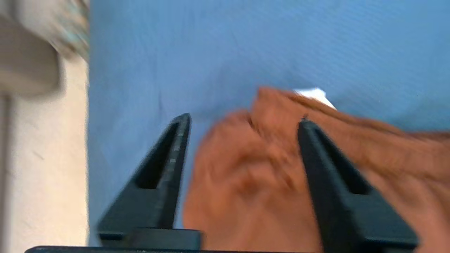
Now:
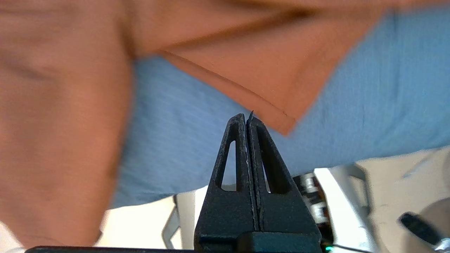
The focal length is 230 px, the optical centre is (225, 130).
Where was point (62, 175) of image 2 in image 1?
out of view
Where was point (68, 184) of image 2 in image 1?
out of view
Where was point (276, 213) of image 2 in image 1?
on the gripper
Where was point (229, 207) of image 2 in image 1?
on the gripper
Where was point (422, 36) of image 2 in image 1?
out of view
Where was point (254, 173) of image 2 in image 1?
on the gripper
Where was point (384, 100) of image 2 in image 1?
out of view
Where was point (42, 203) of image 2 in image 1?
out of view
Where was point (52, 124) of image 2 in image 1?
out of view
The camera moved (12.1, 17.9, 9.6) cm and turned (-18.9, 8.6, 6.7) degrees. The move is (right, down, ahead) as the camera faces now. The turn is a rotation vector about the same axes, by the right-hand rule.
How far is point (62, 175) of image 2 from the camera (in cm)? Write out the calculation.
Match in image 1: out of view, so can't triangulate
Estimated depth ≈ 19.2 cm
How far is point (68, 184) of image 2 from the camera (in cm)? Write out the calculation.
Match in image 1: out of view, so can't triangulate
Estimated depth ≈ 19.5 cm
